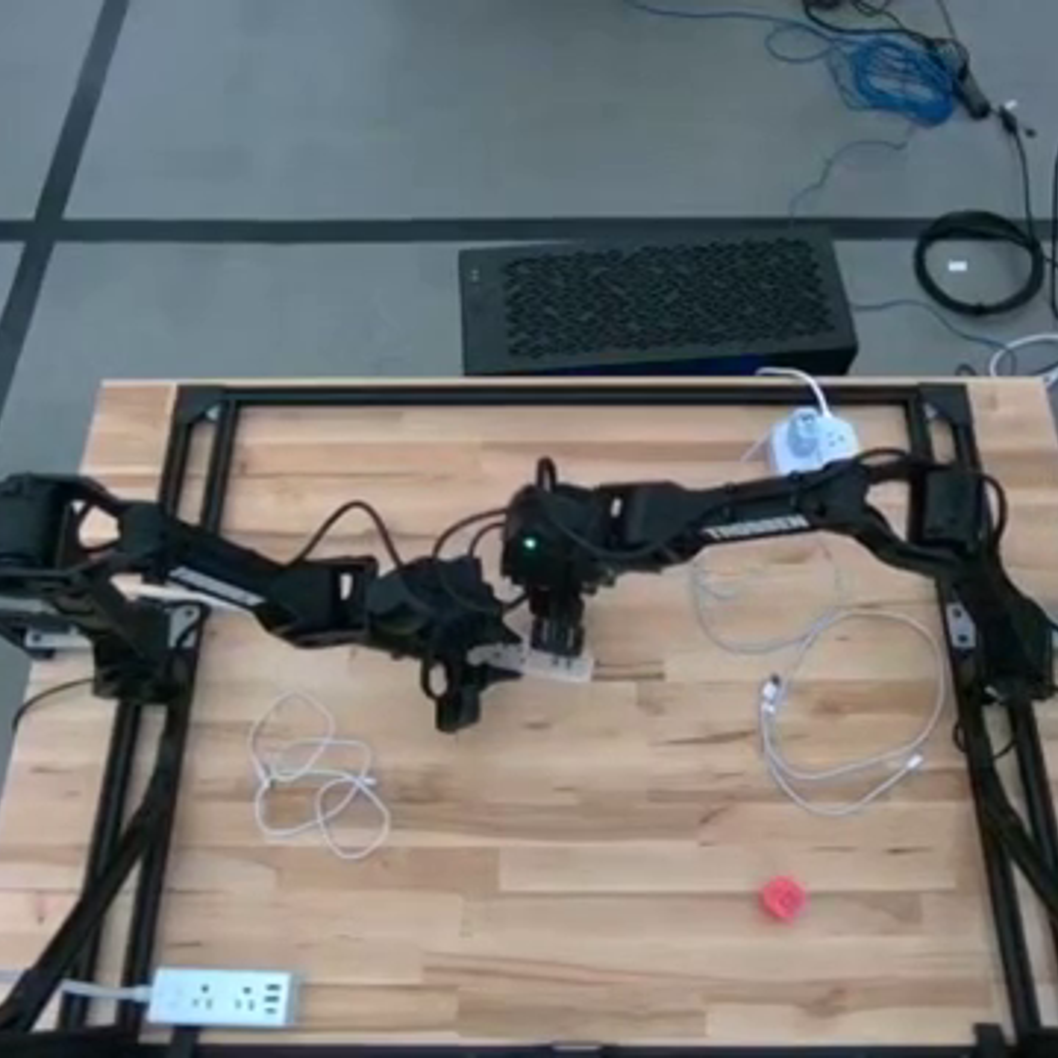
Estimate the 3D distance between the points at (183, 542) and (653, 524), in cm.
38.7
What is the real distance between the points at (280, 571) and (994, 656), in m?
0.672
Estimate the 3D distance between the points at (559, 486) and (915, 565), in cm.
40.0
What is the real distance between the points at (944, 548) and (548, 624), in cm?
39.9
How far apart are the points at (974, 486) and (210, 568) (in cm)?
60.6
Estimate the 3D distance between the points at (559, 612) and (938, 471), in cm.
40.3
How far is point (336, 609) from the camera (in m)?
0.862
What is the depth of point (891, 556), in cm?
73.3
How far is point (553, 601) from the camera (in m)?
0.992
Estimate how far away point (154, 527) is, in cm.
71.5
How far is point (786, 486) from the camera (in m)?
0.761
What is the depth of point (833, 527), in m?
0.742
